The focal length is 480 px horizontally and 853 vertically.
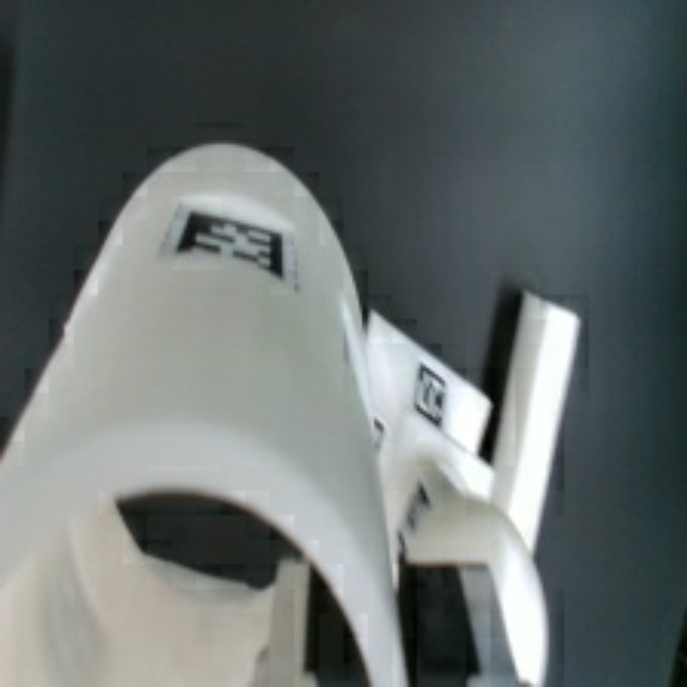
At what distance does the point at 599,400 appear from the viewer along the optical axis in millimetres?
339

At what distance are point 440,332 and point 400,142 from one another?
2.92 inches

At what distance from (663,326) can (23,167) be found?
0.412m

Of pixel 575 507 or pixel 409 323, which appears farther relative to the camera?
pixel 575 507

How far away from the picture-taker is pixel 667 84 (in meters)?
0.319

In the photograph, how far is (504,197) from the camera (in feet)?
1.027

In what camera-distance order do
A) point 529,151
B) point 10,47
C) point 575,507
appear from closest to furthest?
point 10,47
point 529,151
point 575,507

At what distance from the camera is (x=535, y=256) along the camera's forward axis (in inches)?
12.61

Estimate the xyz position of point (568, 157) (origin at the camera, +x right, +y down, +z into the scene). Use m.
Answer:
(0.143, -0.066, 0.316)

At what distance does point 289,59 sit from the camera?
0.940ft

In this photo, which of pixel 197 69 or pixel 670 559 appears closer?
pixel 197 69

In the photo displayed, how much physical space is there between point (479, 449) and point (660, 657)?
7.15 inches

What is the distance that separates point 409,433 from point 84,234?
0.669ft

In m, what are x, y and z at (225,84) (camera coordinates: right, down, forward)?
(-0.072, -0.083, 0.283)

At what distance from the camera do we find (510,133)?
30.9 centimetres

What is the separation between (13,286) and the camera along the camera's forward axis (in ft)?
0.924

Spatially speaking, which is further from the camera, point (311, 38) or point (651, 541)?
point (651, 541)

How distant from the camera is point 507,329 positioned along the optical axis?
0.324 metres

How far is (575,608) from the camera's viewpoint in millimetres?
355

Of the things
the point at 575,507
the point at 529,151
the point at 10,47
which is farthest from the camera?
the point at 575,507

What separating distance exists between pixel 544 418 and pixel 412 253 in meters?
0.099

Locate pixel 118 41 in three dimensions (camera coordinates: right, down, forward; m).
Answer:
(-0.130, -0.094, 0.274)

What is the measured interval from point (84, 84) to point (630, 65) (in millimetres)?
334
